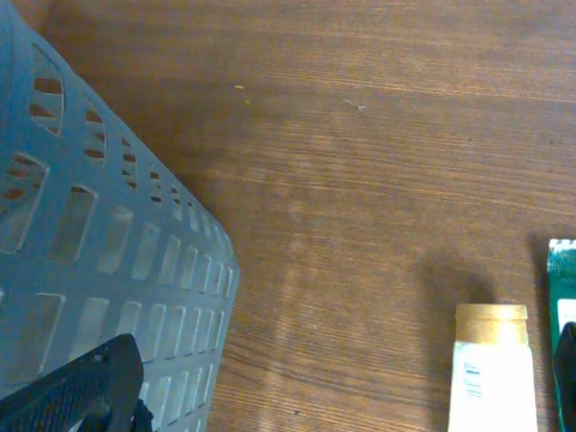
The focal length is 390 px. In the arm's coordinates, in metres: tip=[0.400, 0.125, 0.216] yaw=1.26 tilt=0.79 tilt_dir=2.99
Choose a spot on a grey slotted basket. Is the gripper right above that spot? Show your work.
Grey slotted basket: pixel (94, 256)
Where the gripper would land: (383, 349)
Gap right in the image ≈ -0.098 m
Gap up in the image ≈ 0.034 m
Image right, in the arm's axes = (cos(yaw), sin(yaw)) = (cos(1.26), sin(1.26)) = (0.306, 0.952)
Image up, in the arm's axes = (-sin(yaw), cos(yaw)) = (-0.952, 0.306)
Move = gap right · image right + gap up · image up = -0.098 · (0.306, 0.952) + 0.034 · (-0.952, 0.306) = (-0.062, -0.083) m
New position = tip + move = (0.400, 0.125) + (-0.062, -0.083) = (0.338, 0.042) m
Distance to move = √((-0.062)² + (-0.083)²) = 0.104 m
Lined up (within 0.02 m)? 0.104 ≥ 0.02, so no
